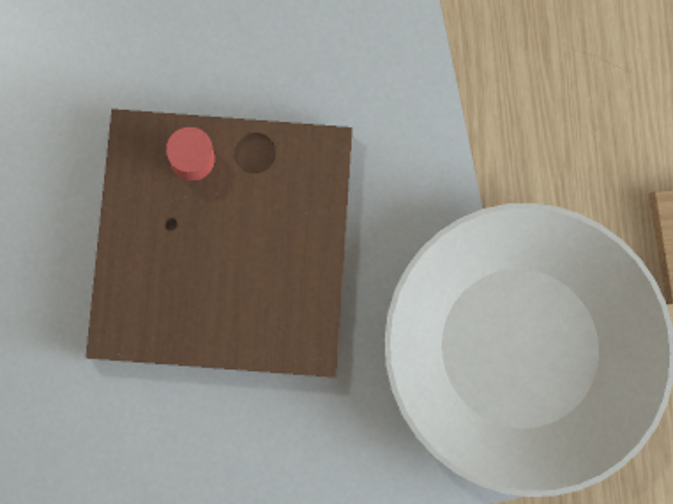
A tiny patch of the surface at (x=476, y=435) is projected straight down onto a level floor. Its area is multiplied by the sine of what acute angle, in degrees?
about 58 deg
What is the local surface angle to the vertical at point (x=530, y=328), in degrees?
about 90 deg
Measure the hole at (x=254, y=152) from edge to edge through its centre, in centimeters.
about 2.3 cm
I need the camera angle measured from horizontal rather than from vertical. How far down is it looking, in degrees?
about 82 deg
